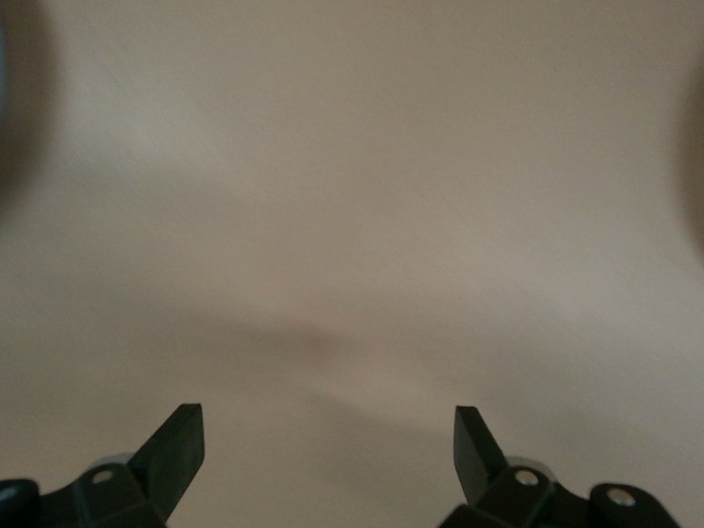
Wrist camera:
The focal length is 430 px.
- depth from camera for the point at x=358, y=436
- 22.4 cm.
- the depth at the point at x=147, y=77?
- 20.1 cm.
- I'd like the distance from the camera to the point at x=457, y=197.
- 21.7 cm.
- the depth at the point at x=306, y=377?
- 22.0 cm.
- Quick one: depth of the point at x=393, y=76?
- 20.9 cm.
